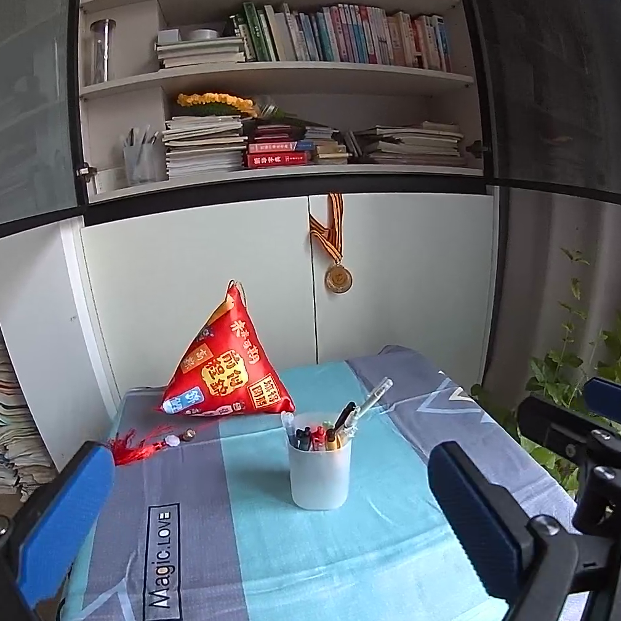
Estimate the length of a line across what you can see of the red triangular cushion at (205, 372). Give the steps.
Real size ≈ 15.8 cm
Edge pixels: (165, 391), (261, 346)
Apparent size = √((261 - 165)² + (391 - 346)²) = 106 px
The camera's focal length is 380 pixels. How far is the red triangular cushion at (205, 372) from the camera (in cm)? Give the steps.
Depth = focal length · real size / apparent size = 380 · 15.8 / 106 = 56.6 cm
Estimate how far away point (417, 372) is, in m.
0.663
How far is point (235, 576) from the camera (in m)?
0.322
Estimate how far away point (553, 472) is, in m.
0.590
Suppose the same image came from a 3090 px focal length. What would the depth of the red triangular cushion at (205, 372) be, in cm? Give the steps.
Depth = focal length · real size / apparent size = 3090 · 15.8 / 106 = 460.6 cm
